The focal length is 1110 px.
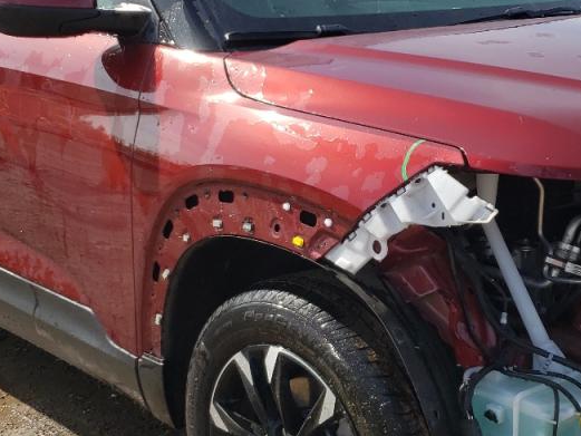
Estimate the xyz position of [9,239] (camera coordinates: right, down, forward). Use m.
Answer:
(-0.85, 0.07, 3.49)

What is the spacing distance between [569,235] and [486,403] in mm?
404

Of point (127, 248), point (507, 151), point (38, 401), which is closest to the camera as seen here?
point (507, 151)

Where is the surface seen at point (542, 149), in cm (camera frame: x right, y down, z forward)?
(47, -13, 203)

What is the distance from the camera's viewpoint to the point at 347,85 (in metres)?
2.38

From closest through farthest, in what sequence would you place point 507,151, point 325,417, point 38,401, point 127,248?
1. point 507,151
2. point 325,417
3. point 127,248
4. point 38,401

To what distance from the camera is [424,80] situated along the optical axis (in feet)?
7.64

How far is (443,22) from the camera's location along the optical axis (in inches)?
119

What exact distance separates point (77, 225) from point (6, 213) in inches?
16.9

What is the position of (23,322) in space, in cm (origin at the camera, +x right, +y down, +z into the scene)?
(-82, 33, 351)

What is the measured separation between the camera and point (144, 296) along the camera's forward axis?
2936mm

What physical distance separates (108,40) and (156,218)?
0.52 meters

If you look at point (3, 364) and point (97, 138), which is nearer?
point (97, 138)

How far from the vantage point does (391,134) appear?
7.30 feet

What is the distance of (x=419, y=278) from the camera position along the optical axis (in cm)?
228

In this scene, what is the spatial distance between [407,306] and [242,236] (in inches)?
18.2

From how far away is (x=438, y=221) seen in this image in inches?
83.1

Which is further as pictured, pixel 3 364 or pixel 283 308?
pixel 3 364

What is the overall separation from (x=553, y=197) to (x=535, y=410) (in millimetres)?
546

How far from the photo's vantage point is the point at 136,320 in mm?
2990

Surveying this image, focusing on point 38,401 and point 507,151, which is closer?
point 507,151

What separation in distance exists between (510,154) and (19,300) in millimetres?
1947

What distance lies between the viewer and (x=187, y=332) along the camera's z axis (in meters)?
2.94
